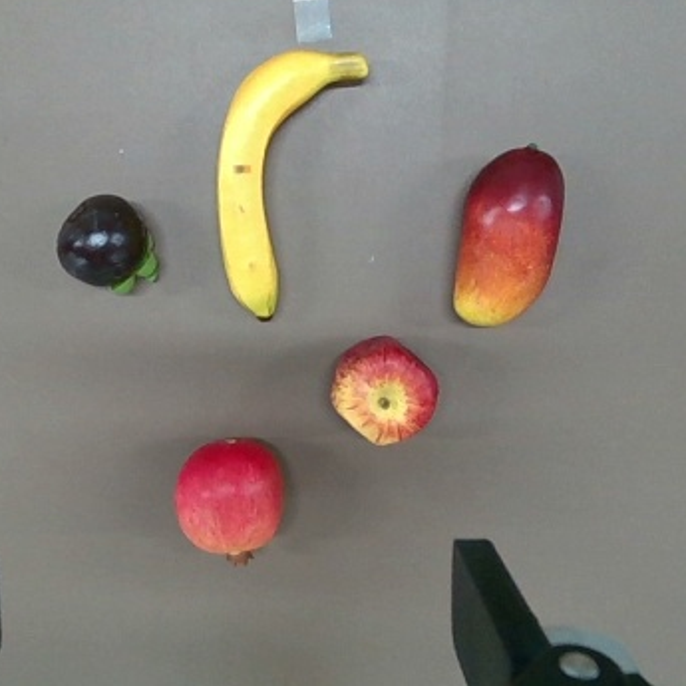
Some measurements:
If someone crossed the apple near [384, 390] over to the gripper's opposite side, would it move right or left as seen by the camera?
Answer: left
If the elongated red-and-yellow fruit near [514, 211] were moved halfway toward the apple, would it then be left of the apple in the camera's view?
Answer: no
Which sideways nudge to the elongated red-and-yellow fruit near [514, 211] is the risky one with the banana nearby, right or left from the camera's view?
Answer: left
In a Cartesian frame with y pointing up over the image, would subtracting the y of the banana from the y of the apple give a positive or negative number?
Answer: negative
